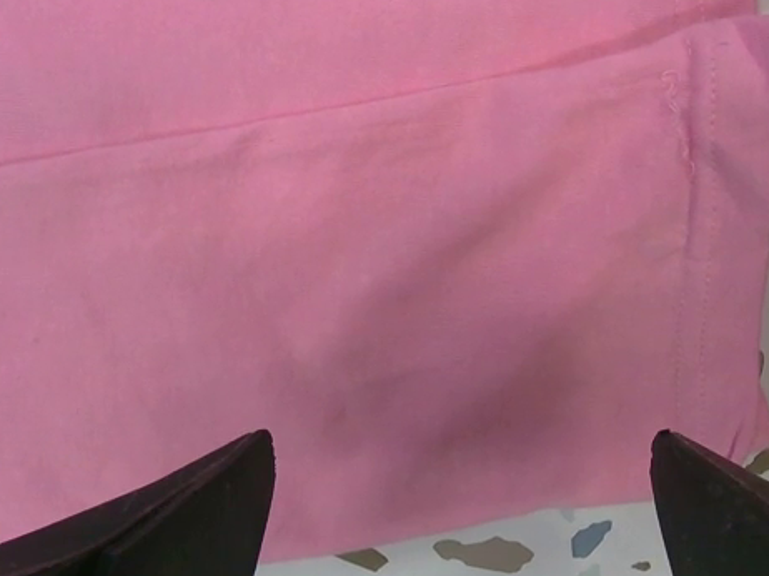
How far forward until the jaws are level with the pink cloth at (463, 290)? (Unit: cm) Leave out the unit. 5.1
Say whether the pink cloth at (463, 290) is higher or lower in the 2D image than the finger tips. higher
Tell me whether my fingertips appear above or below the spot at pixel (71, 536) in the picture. above
